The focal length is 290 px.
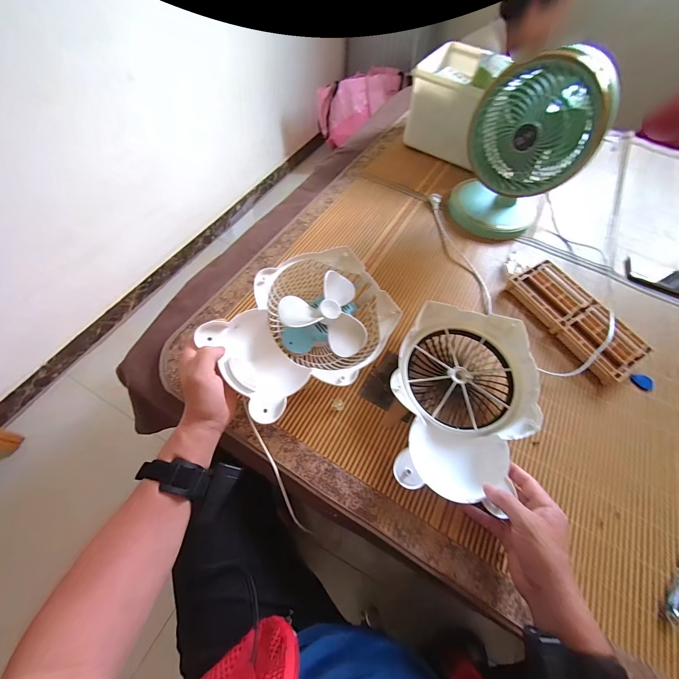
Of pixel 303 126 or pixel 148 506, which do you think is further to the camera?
pixel 303 126

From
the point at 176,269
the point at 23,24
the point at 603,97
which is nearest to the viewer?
the point at 603,97

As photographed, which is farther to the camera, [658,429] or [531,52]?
[531,52]

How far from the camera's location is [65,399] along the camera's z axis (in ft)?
3.384

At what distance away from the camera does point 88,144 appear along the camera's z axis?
864 millimetres

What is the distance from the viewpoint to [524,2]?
1.205 meters

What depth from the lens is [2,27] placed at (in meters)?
0.664

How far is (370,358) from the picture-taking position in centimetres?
49.0

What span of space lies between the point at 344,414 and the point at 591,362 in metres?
0.466

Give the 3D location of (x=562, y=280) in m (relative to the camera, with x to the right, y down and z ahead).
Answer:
(0.477, -0.127, 0.618)

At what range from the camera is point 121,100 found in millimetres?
889

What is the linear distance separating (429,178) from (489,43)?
920mm

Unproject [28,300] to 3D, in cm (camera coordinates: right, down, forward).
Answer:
(-94.9, -11.9, 88.3)

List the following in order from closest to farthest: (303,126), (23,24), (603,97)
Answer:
(603,97), (23,24), (303,126)

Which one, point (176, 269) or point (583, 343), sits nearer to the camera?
point (583, 343)

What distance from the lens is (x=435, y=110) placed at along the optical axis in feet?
2.650

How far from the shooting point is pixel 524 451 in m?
0.481

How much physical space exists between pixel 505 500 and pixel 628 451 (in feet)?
1.019

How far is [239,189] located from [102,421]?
1150mm

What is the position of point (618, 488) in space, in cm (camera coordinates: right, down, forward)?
(44.6, 23.9, 46.3)

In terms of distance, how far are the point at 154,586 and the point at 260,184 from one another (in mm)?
1557

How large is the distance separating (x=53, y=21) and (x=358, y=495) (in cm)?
130.8

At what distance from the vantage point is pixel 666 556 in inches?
16.55
